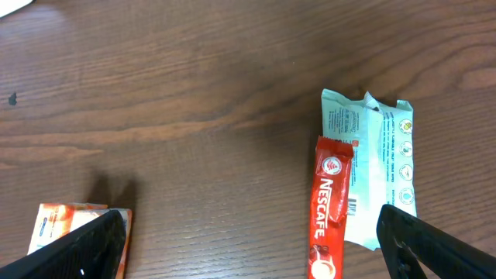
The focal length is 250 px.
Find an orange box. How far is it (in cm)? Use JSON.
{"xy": [56, 222], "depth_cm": 19.8}
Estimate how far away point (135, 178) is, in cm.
25.3
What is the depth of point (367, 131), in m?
0.21
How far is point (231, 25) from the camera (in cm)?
28.3
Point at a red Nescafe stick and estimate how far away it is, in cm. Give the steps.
Pixel: (329, 209)
Edges: (310, 207), (347, 210)
Size in the image = √((347 - 310)² + (210 - 207)²) = 37 px
Actual size ≈ 2.8 cm
Depth = focal length × actual size / size in the image = 250 × 2.8 / 37 = 18.9 cm
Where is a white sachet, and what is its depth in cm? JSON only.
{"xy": [380, 163], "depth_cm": 20.5}
